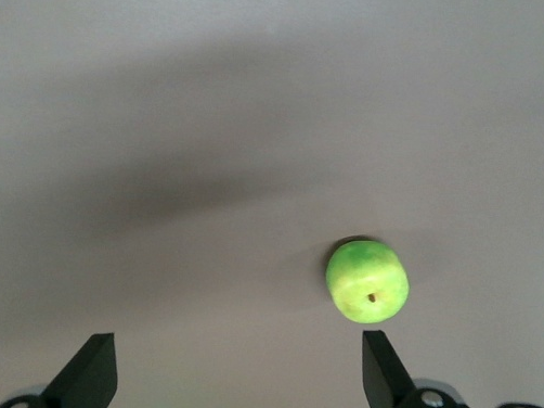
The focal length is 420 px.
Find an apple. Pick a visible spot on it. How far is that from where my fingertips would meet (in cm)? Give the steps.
Where the fingertips would meet: at (239, 339), depth ≈ 16.4 cm
Apple: at (367, 281), depth ≈ 40.9 cm
Ahead = object depth - fingertip depth = 40.9 - 16.4 = 24.5 cm
Right of the fingertips ≈ 10.9 cm
Down from the fingertips ≈ 3.3 cm
Distance = √(ahead² + right² + down²) = √(24.5² + 10.9² + 3.3²) = 27.0 cm
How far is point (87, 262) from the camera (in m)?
0.44
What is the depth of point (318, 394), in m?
0.55
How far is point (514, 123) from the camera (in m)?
0.42
